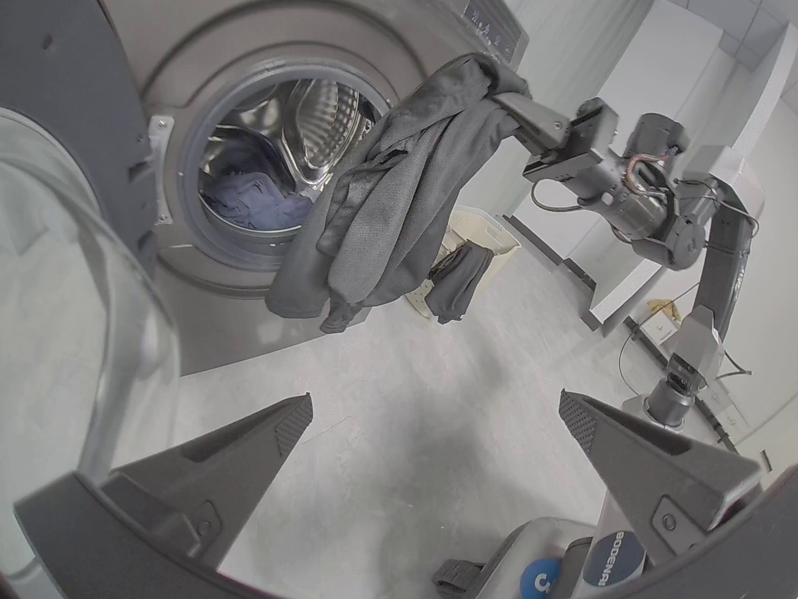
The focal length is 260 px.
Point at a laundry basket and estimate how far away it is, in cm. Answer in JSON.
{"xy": [469, 223], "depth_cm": 113.0}
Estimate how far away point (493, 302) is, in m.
1.311
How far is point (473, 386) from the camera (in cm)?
82.5
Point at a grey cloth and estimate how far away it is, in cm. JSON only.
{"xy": [455, 278], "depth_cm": 77.7}
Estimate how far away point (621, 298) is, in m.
1.579
